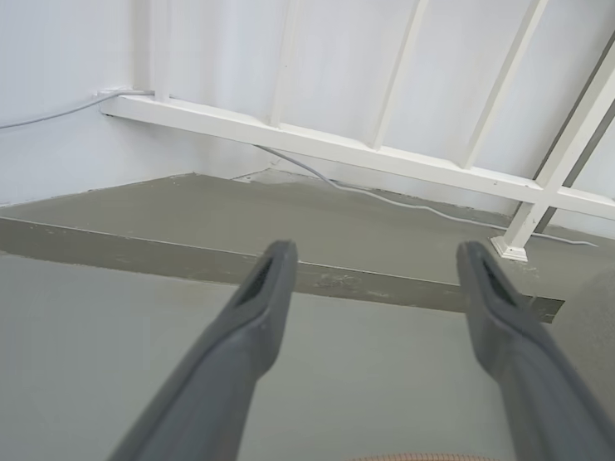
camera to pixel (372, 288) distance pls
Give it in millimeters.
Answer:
772 mm
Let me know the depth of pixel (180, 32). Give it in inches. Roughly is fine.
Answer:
28 in
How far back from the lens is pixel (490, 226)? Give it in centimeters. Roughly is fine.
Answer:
99 cm
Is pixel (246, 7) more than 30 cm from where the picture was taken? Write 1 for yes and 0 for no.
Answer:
1
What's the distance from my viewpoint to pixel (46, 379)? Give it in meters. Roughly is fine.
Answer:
0.57 m
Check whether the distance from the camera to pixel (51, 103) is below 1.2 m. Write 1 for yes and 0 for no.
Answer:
1
